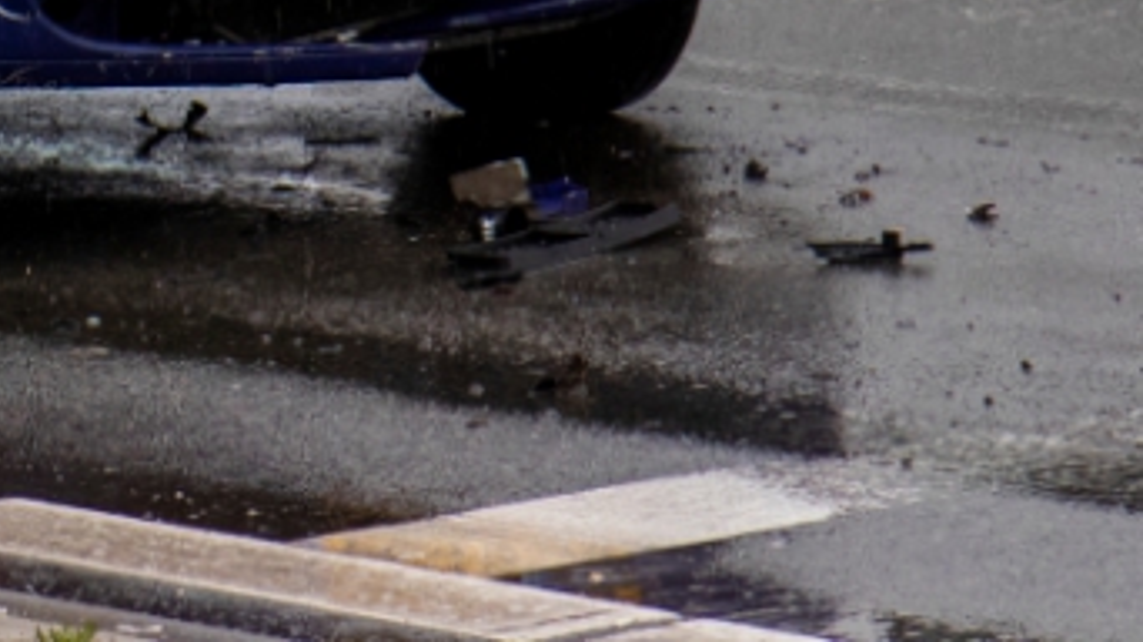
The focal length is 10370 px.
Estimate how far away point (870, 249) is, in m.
12.875
